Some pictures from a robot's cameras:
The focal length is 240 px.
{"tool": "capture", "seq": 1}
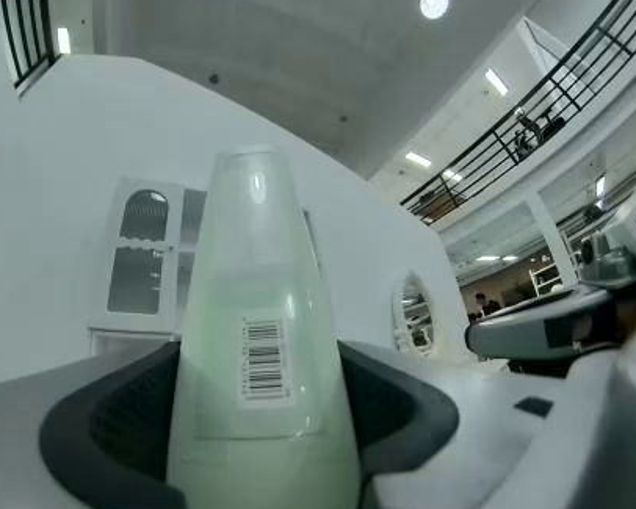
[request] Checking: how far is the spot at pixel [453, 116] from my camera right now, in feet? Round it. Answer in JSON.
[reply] {"answer_ft": 13}
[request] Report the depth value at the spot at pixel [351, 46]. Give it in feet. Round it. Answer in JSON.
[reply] {"answer_ft": 12}
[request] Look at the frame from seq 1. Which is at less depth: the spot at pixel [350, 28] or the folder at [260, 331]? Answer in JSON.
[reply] {"answer": "folder at [260, 331]"}
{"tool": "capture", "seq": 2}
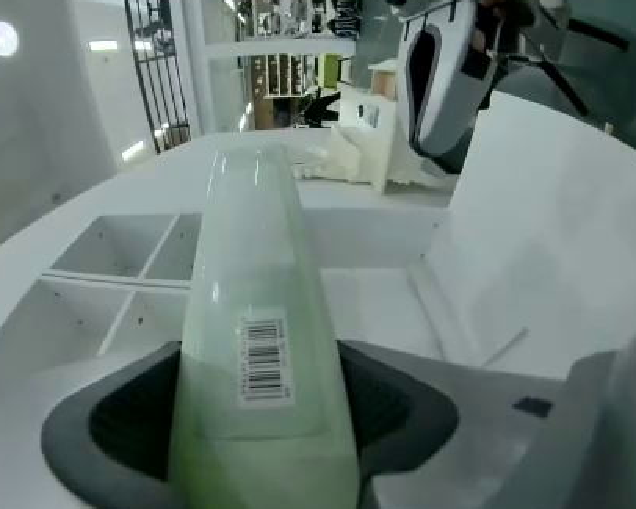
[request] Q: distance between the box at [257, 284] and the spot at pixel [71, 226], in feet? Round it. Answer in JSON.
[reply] {"answer_ft": 5}
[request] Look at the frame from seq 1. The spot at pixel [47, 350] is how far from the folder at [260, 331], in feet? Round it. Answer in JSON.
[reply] {"answer_ft": 3}
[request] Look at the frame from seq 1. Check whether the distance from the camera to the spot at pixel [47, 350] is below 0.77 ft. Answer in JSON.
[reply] {"answer": false}
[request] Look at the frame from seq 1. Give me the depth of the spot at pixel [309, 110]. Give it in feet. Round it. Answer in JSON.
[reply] {"answer_ft": 15}
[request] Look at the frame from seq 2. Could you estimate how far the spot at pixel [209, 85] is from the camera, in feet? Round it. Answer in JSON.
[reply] {"answer_ft": 10}
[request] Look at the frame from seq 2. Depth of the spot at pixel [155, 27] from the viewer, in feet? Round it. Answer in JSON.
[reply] {"answer_ft": 7}
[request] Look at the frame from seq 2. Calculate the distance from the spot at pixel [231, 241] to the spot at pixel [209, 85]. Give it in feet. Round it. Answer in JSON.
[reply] {"answer_ft": 14}
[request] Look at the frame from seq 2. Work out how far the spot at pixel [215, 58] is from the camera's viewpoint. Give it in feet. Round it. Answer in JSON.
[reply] {"answer_ft": 9}
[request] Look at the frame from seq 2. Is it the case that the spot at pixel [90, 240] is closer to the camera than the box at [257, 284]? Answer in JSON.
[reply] {"answer": false}
